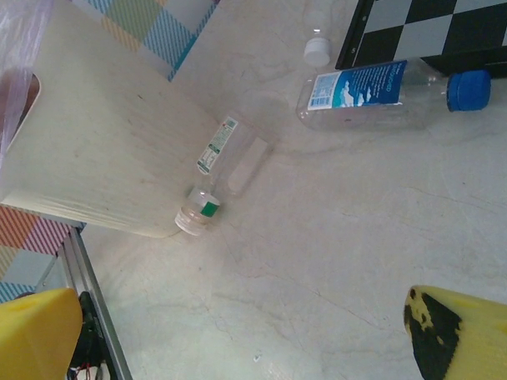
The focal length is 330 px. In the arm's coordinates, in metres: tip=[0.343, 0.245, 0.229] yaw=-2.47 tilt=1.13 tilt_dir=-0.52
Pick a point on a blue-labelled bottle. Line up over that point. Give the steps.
Blue-labelled bottle: at (404, 92)
Where the gripper would land: (425, 347)
Gap right in the picture ~ 0.047 m (measured in the arm's xy plane; from this camera angle, the point appears left of the landing spot)
Gap up in the picture ~ 0.181 m
Picture right, in the arm's axes = (cos(yaw), sin(yaw)) = (cos(-2.47), sin(-2.47)) = (-0.783, -0.622)
Picture up, in the arm's axes = (-sin(yaw), cos(yaw)) = (0.622, -0.783)
Move = gap right * picture right + gap up * picture up = 0.047 * (-0.783, -0.622) + 0.181 * (0.622, -0.783) = (0.076, -0.171) m
Target = tip + move = (0.343, 0.245) + (0.076, -0.171) = (0.419, 0.074) m
Length of the move = sqrt(0.076**2 + (-0.171)**2) = 0.187 m
Already lined up (within 0.02 m)? 0.187 >= 0.02, so no
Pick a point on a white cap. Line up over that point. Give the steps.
White cap: at (317, 55)
Where the gripper would land: (425, 347)
Gap right in the picture ~ -0.023 m
Gap up in the picture ~ 0.303 m
Picture right, in the arm's axes = (cos(yaw), sin(yaw)) = (cos(-2.47), sin(-2.47)) = (-0.783, -0.622)
Picture up, in the arm's axes = (-sin(yaw), cos(yaw)) = (0.622, -0.783)
Move = gap right * picture right + gap up * picture up = -0.023 * (-0.783, -0.622) + 0.303 * (0.622, -0.783) = (0.206, -0.223) m
Target = tip + move = (0.343, 0.245) + (0.206, -0.223) = (0.549, 0.022) m
Length of the move = sqrt(0.206**2 + (-0.223)**2) = 0.304 m
Already lined up (within 0.02 m)? 0.304 >= 0.02, so no
